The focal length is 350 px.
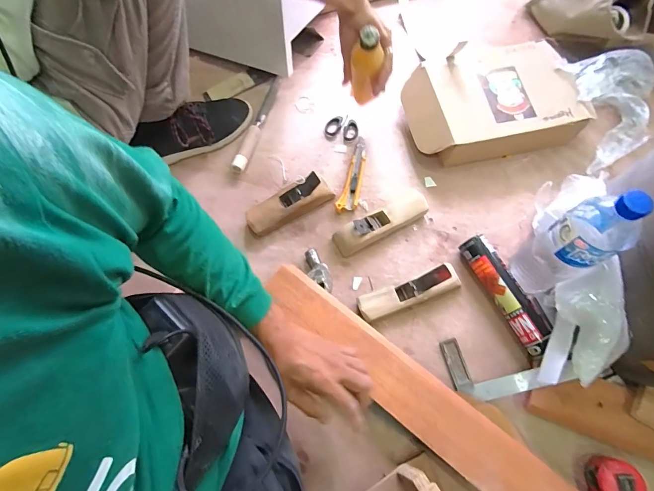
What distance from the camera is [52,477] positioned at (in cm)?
16.6

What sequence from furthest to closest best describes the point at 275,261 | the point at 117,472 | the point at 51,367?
1. the point at 275,261
2. the point at 117,472
3. the point at 51,367

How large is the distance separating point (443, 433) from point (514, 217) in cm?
40.0

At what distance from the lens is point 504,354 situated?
57.2 centimetres

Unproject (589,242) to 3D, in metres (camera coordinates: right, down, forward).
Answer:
(0.315, -0.004, 0.421)

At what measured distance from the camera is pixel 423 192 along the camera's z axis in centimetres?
67.9

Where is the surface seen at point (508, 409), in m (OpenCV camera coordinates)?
(0.276, 0.248, 0.533)

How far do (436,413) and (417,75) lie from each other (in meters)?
0.615

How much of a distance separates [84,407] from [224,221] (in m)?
0.511

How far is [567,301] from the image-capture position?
1.571 feet

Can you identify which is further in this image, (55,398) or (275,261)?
(275,261)

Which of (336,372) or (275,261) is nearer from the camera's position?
(336,372)

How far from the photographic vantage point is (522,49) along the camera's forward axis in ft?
2.272

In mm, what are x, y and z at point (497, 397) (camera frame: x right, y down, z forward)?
(259, 230, 533)

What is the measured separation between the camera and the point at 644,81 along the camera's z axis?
2.280ft

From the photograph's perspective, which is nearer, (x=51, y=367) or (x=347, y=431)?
(x=51, y=367)

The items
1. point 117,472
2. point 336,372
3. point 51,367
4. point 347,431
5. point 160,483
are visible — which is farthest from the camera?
point 347,431

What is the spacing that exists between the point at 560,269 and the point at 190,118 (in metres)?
0.689

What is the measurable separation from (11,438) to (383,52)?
0.614 m

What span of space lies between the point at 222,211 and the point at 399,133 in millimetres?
394

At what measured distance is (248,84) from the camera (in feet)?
2.588

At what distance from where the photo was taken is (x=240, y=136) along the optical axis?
2.420ft

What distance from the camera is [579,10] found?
71.8 cm
